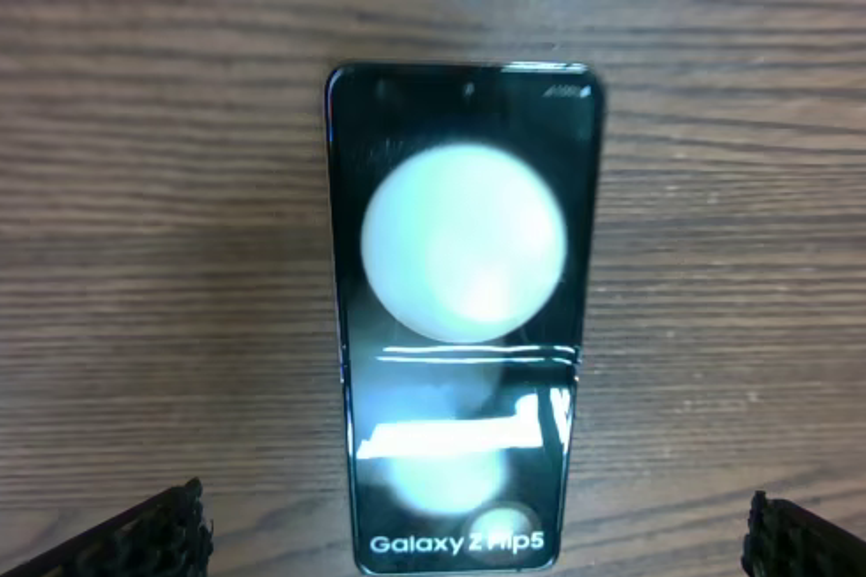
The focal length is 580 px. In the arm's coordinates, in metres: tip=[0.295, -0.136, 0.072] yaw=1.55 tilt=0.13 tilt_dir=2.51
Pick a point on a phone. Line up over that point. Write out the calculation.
Phone: at (464, 142)
Going straight down, the gripper lands at: (461, 346)
Error right in the picture ≈ 0.001 m
Error up in the picture ≈ 0.056 m
Picture right, in the arm's axes = (cos(yaw), sin(yaw)) = (cos(1.55), sin(1.55)) = (0.021, 1.000)
Picture up, in the arm's axes = (-sin(yaw), cos(yaw)) = (-1.000, 0.021)
Move = error right × picture right + error up × picture up = 0.001 × (0.021, 1.000) + 0.056 × (-1.000, 0.021) = (-0.056, 0.002) m
Target = tip + move = (0.295, -0.136) + (-0.056, 0.002) = (0.239, -0.134) m
Distance to move = √((-0.056)² + 0.002²) = 0.056 m
Lined up before the move (within 0.02 m)? 0.056 ≥ 0.02, so no
